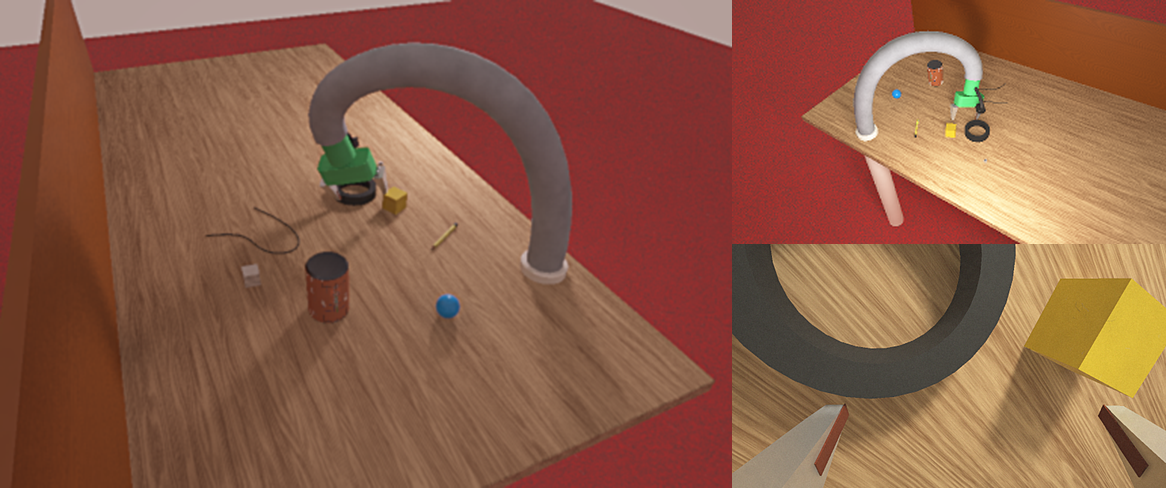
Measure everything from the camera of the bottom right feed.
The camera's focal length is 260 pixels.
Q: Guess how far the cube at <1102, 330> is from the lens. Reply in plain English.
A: Looks like 104 millimeters.
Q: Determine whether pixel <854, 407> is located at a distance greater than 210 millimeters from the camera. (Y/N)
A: N
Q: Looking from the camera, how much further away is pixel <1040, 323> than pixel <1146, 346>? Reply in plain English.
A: Pixel <1040, 323> sits 24 millimeters further back.
